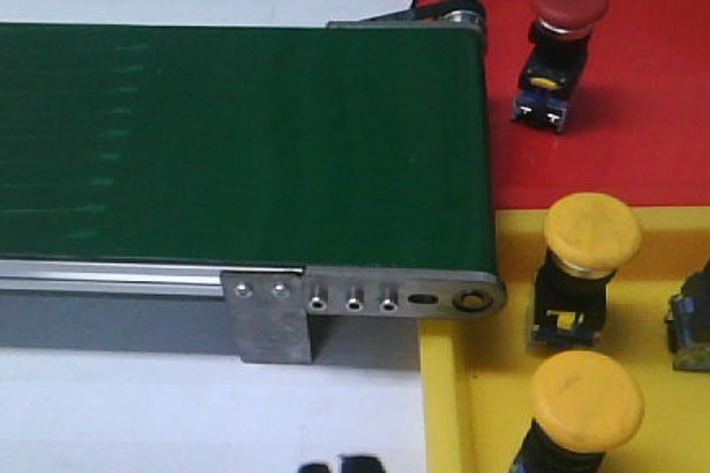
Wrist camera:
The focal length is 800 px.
Question: Any idea how wide the yellow cap at (588,403) is? Use metres. Format: JSON
Answer: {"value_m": 0.036}

Question: Give the depth of the yellow cap at (588,403) relative to the camera. Use metres. Format: JSON
Answer: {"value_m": 0.272}

